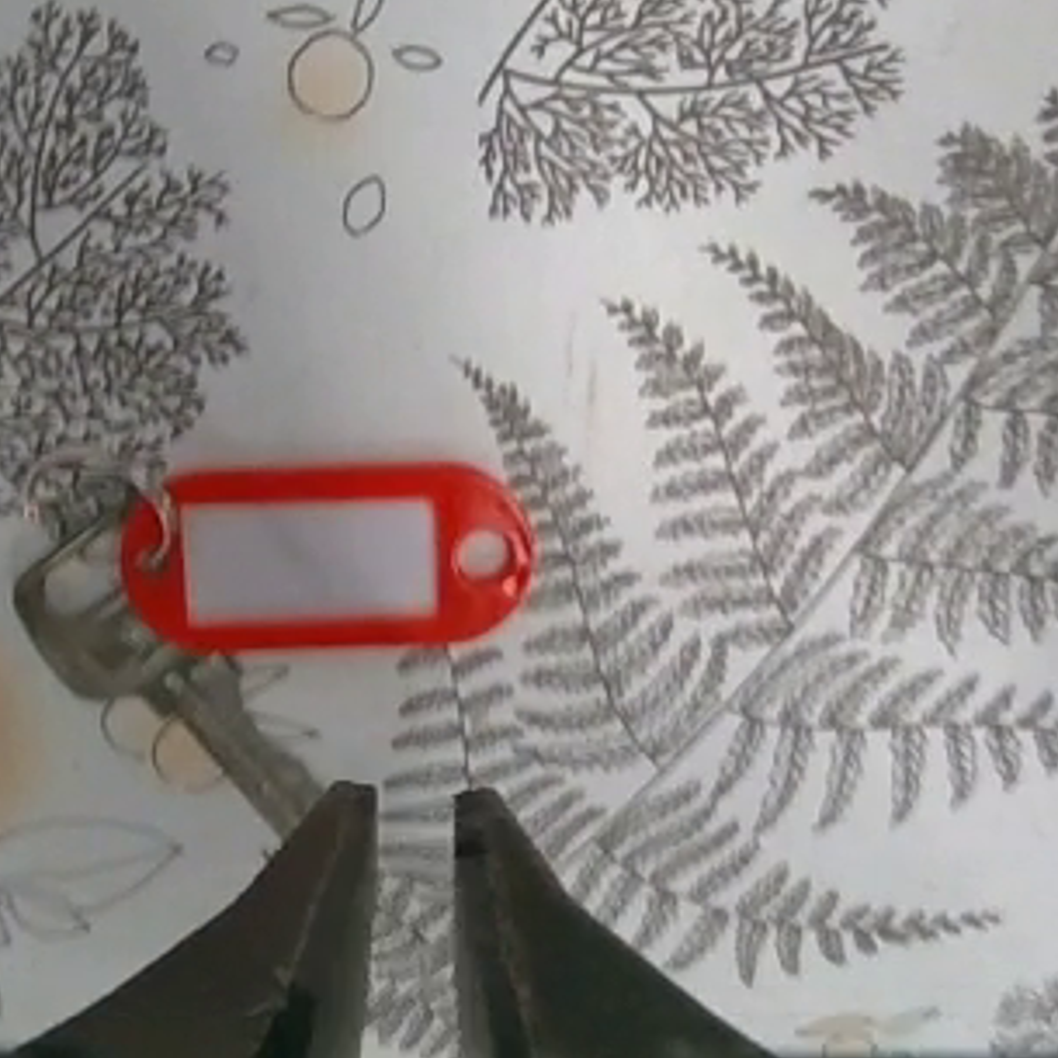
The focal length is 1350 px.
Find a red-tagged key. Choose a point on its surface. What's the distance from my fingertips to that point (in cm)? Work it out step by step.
Where the fingertips would meet: at (393, 814), depth ≈ 14.9 cm
Red-tagged key: at (414, 549), depth ≈ 16.2 cm
Forward = object depth - fingertip depth = 16.2 - 14.9 = 1.3 cm
Right of the fingertips ≈ 0.2 cm
Down from the fingertips ≈ -3.0 cm
Distance = √(forward² + right² + down²) = √(1.3² + 0.2² + (-3.0)²) = 3.3 cm
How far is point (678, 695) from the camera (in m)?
0.17
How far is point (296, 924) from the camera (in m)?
0.10
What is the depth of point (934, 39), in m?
0.14
